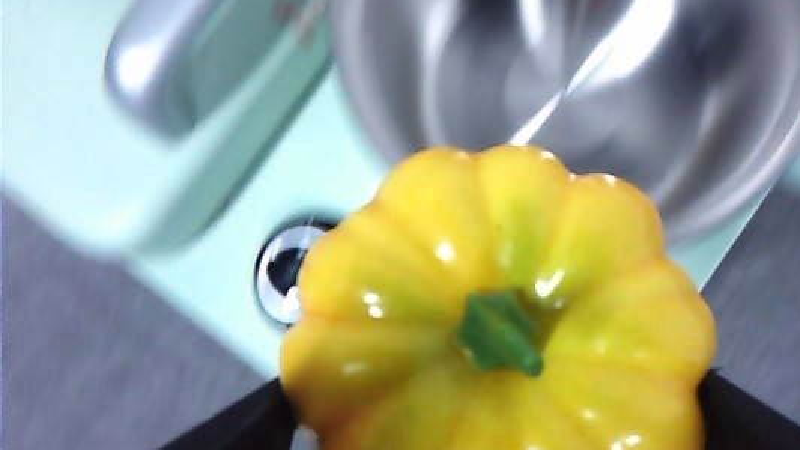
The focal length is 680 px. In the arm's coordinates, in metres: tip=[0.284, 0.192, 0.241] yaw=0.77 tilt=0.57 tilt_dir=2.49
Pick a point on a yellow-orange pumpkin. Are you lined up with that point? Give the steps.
Yellow-orange pumpkin: pixel (496, 357)
Where the gripper would land: (498, 396)
Error right in the picture ≈ 0.001 m
Error up in the picture ≈ 0.007 m
Picture right, in the arm's axes = (cos(yaw), sin(yaw)) = (cos(0.77), sin(0.77)) = (0.718, 0.696)
Picture up, in the arm's axes = (-sin(yaw), cos(yaw)) = (-0.696, 0.718)
Move = error right × picture right + error up × picture up = 0.001 × (0.718, 0.696) + 0.007 × (-0.696, 0.718) = (-0.004, 0.006) m
Target = tip + move = (0.284, 0.192) + (-0.004, 0.006) = (0.280, 0.198) m
Distance to move = √((-0.004)² + 0.006²) = 0.007 m
Lined up (within 0.02 m)? 0.007 < 0.02, so yes
